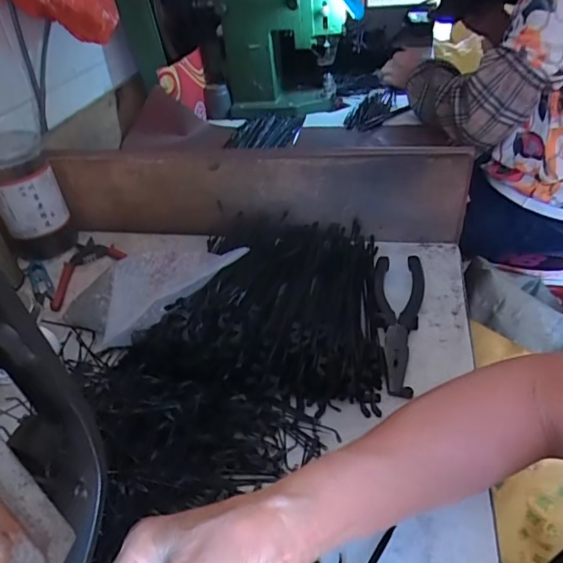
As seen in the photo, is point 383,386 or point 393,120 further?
point 393,120

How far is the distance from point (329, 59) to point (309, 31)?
0.09 m

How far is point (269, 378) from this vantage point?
419 millimetres

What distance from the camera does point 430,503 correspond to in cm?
28.8

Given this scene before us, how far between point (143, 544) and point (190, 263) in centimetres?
29.1

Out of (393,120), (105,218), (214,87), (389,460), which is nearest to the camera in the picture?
(389,460)

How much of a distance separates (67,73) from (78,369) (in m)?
0.54

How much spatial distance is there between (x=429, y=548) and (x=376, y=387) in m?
0.13

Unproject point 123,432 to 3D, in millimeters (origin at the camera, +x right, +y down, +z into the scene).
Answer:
(-123, 117, 372)

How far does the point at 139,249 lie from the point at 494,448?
0.49 m

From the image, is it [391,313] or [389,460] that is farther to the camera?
[391,313]

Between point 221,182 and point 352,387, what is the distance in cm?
30.9

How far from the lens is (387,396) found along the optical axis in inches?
16.06

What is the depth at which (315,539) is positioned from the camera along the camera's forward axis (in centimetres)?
25.4

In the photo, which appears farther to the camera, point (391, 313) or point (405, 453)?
point (391, 313)

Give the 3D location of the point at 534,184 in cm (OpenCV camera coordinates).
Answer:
(42.4, -16.4, 80.7)

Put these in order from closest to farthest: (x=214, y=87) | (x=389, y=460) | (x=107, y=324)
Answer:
(x=389, y=460) < (x=107, y=324) < (x=214, y=87)

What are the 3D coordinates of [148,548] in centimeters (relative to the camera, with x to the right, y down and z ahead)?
(-6.7, 13.4, 24.1)

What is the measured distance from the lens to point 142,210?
0.65 m

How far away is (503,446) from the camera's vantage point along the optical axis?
11.64 inches

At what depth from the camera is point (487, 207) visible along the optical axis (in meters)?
0.83

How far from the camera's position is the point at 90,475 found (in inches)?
9.59

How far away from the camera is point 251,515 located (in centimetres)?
24.0
